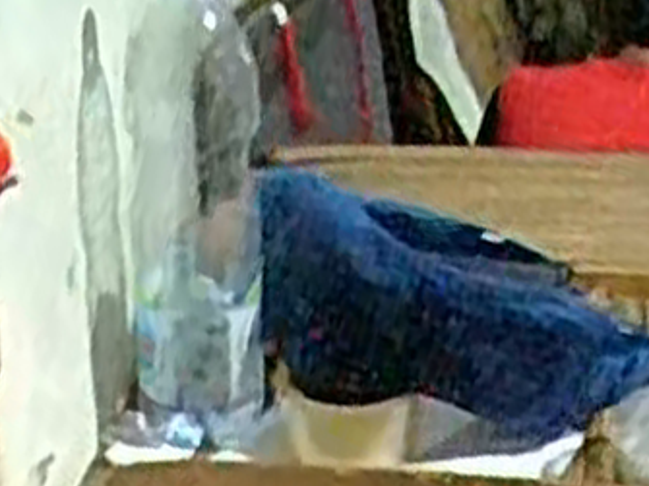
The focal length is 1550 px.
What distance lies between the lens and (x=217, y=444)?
1041mm

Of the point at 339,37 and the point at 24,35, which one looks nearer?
the point at 24,35

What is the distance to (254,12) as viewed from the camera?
2122 mm

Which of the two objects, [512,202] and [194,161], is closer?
[194,161]

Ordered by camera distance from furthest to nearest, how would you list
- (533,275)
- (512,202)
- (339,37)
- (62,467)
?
(339,37), (512,202), (533,275), (62,467)

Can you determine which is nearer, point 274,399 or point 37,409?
point 37,409

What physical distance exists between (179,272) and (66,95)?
0.491ft

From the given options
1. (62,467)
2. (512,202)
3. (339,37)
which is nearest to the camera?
(62,467)

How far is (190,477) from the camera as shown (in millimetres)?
1005

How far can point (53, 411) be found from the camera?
38.28 inches

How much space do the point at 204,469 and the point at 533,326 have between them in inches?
9.22

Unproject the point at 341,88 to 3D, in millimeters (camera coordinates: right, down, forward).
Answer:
(32, -288, 2873)

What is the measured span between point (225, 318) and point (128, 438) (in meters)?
0.114

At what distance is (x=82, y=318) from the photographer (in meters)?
1.017

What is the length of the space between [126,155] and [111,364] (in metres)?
0.146

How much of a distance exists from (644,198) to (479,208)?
165 mm

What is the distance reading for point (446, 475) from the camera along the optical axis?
1002 millimetres

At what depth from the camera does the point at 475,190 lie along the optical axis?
1.460m

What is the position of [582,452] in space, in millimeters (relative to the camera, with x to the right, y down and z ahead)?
(172, 140, 1047)

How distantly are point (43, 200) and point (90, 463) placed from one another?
0.198m

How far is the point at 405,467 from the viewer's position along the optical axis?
0.996 metres

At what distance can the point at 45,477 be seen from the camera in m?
0.957

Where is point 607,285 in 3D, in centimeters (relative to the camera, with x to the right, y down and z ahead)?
(22.7, 3.4, 125.4)
